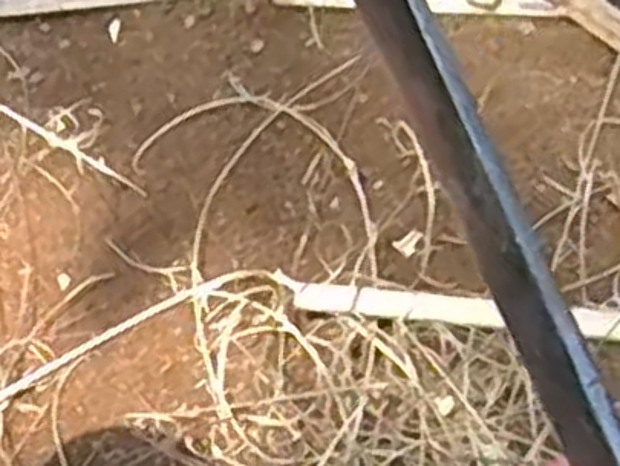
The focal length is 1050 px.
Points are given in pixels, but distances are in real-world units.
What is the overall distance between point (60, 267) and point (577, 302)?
42.5cm

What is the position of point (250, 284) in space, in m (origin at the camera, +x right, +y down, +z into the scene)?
(-0.049, 0.042, 0.856)

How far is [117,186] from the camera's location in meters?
0.909

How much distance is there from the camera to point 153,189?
91.1 cm

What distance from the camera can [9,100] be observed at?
0.963 metres

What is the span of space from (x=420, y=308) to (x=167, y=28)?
36.6 cm

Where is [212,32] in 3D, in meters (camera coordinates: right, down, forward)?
(-0.089, -0.180, 0.987)

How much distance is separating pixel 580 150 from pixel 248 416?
1.170 ft

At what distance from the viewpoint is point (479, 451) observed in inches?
30.46

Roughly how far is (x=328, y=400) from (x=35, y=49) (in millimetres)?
438

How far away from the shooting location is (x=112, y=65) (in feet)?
3.222

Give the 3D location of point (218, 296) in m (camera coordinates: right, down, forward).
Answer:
(-0.074, 0.052, 0.852)

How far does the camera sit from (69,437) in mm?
794

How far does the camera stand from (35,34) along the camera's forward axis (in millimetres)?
996

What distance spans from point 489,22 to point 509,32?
21 millimetres

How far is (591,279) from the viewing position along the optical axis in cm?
85.9

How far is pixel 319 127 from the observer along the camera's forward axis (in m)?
0.932
